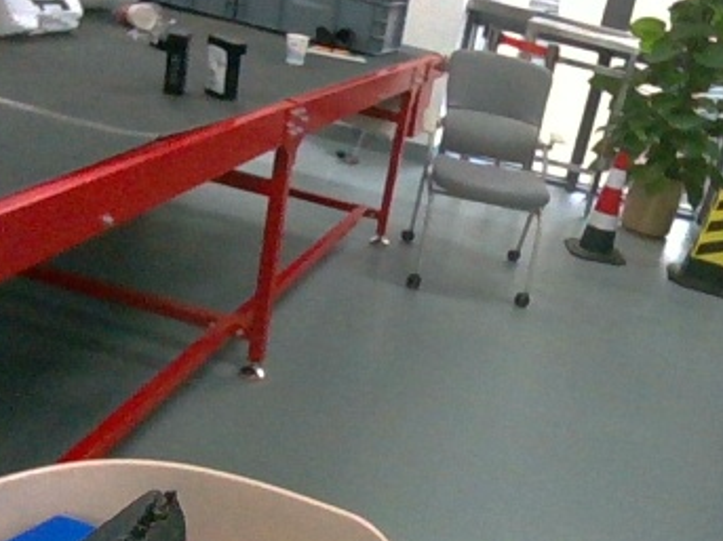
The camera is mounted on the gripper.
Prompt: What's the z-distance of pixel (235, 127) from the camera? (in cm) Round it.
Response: 176 cm

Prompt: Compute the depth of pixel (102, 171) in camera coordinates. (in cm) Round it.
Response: 133 cm

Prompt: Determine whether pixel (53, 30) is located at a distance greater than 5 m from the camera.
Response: no

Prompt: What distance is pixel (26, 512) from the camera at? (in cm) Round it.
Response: 36 cm

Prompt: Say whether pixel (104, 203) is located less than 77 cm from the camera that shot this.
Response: no

